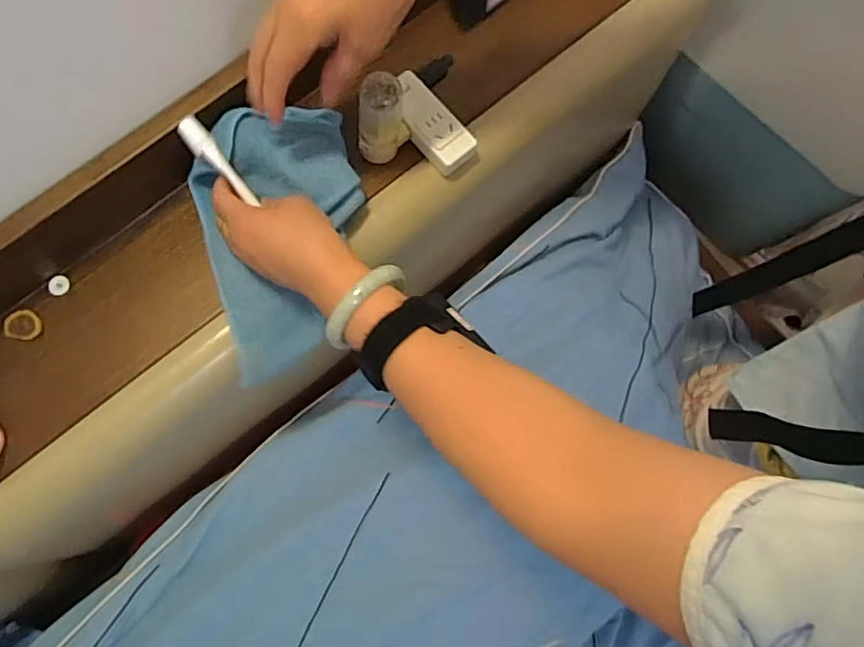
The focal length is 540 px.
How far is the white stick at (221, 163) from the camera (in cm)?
41.0
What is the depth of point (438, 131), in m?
0.453
